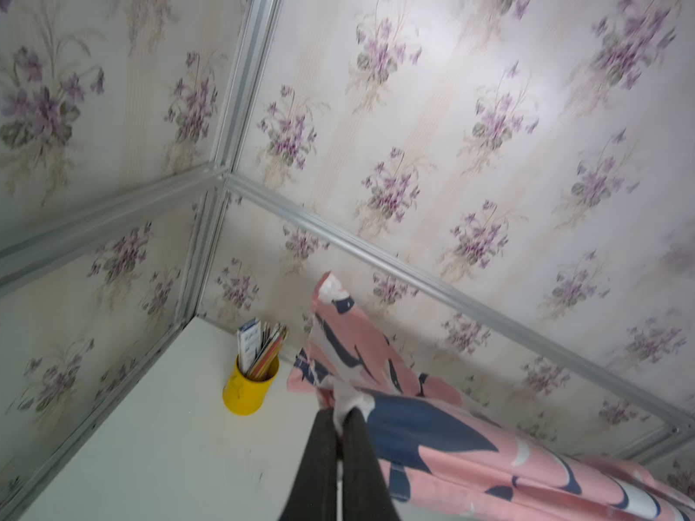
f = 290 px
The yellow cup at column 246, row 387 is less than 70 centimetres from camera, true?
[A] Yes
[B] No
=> A
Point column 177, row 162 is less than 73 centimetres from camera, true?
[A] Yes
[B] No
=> A
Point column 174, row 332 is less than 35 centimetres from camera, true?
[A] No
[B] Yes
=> A
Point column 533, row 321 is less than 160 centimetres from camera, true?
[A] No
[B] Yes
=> B
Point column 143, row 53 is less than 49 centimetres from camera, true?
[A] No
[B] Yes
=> B
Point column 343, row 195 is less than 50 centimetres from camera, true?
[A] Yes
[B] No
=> B
